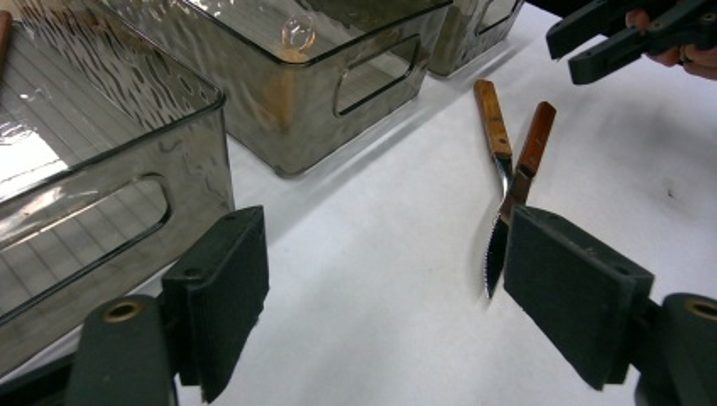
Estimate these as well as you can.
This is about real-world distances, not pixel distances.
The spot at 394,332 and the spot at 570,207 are 0.159 m apart.
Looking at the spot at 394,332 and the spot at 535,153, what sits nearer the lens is the spot at 394,332.
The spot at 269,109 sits 0.190 m from the camera.
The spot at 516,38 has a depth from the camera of 0.412 m.
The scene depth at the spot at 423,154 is 0.257 m.
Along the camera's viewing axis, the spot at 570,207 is 0.249 m out.
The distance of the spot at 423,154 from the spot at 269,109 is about 0.115 m.
